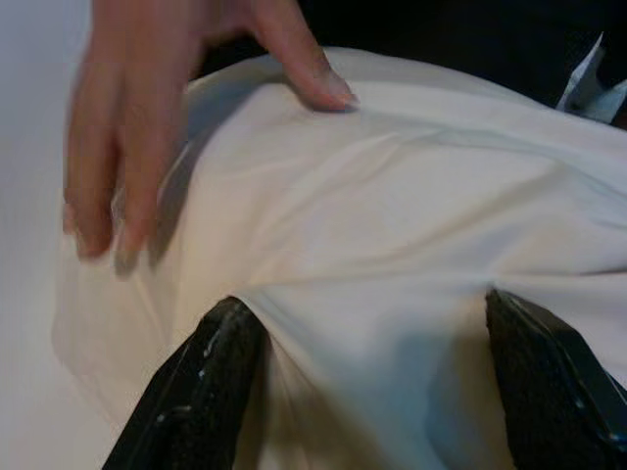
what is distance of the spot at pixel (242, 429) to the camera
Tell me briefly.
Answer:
Maybe 98mm.
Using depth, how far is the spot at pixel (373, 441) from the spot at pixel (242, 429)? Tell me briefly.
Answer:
Looks like 32mm.
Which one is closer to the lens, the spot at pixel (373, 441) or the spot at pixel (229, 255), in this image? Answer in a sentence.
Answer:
The nearer one is the spot at pixel (373, 441).
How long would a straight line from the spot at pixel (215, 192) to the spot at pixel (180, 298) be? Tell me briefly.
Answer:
Close to 39mm.
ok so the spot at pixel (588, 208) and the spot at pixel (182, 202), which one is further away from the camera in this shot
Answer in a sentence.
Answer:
My answer is the spot at pixel (182, 202).
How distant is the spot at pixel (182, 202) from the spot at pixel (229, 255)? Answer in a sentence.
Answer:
It's about 36mm.
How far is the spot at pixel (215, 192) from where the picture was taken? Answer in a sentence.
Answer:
The spot at pixel (215, 192) sits about 144mm away.
